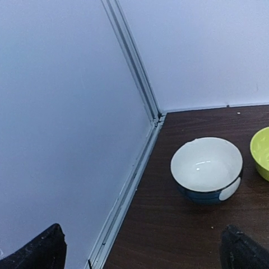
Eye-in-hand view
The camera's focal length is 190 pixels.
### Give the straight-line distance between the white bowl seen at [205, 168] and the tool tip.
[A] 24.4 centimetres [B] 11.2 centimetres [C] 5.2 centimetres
A

